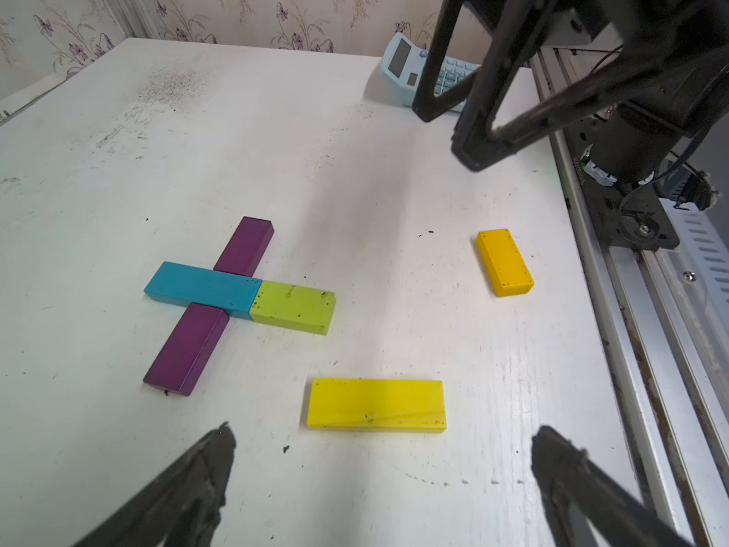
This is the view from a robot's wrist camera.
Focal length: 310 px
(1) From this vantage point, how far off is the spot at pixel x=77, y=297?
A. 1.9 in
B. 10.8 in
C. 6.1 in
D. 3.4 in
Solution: B. 10.8 in
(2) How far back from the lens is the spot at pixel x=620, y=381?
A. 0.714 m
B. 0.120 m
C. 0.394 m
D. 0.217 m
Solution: D. 0.217 m
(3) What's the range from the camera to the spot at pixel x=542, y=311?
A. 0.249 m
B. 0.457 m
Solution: A. 0.249 m
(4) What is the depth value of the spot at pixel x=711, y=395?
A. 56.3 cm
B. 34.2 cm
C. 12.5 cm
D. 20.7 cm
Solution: D. 20.7 cm
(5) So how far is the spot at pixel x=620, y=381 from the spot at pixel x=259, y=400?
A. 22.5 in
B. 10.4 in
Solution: B. 10.4 in
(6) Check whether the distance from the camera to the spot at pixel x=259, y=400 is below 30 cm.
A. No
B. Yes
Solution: B. Yes
